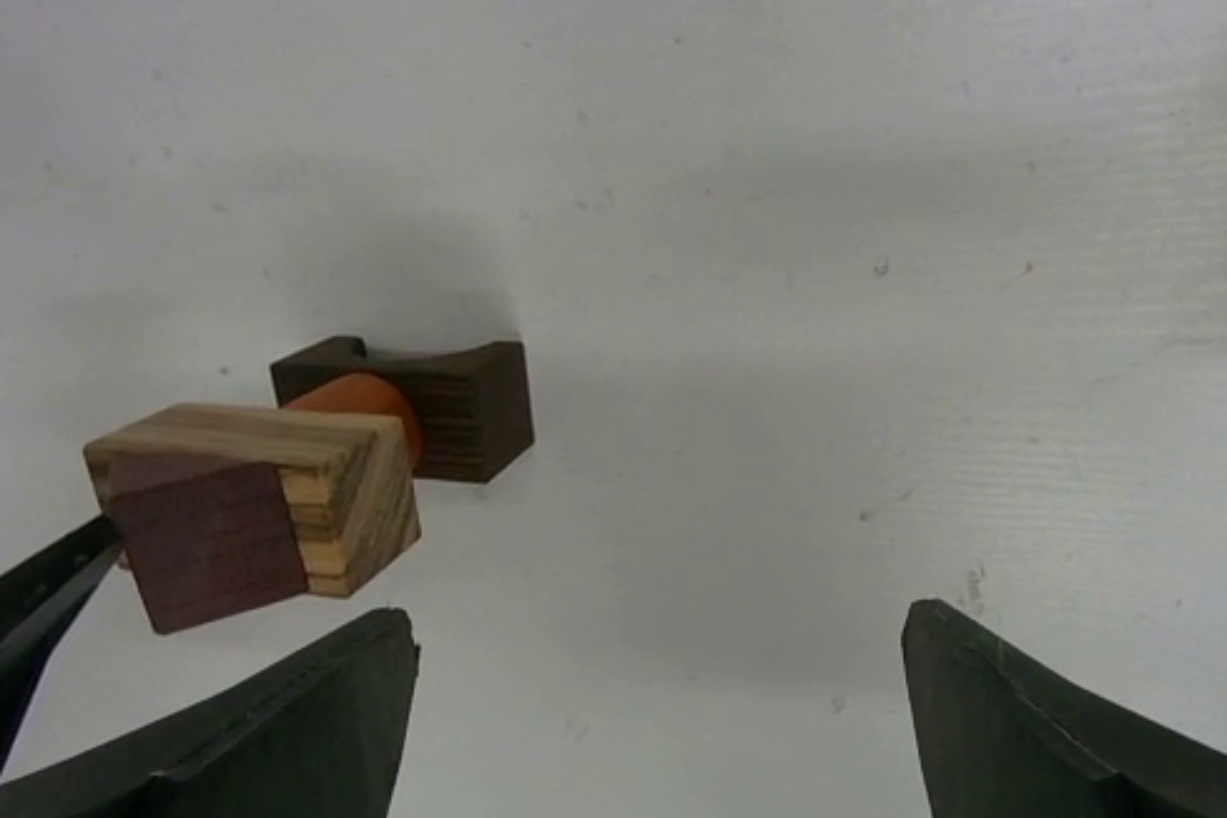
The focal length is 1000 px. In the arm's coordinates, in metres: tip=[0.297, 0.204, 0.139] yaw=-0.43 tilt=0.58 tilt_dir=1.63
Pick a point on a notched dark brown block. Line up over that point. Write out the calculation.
Notched dark brown block: pixel (467, 395)
Where the gripper would land: (803, 415)
Offset right in the image ≈ -0.076 m
Offset up in the image ≈ 0.008 m
Image right, in the arm's axes = (cos(yaw), sin(yaw)) = (cos(-0.43), sin(-0.43)) = (0.909, -0.417)
Image up, in the arm's axes = (-sin(yaw), cos(yaw)) = (0.417, 0.909)
Move = offset right · image right + offset up · image up = -0.076 · (0.909, -0.417) + 0.008 · (0.417, 0.909) = (-0.066, 0.039) m
Goal = tip + move = (0.297, 0.204) + (-0.066, 0.039) = (0.231, 0.243) m
Length of the move = √((-0.066)² + 0.039²) = 0.077 m
Lined up to begin with (within 0.02 m)? 0.077 ≥ 0.02, so no
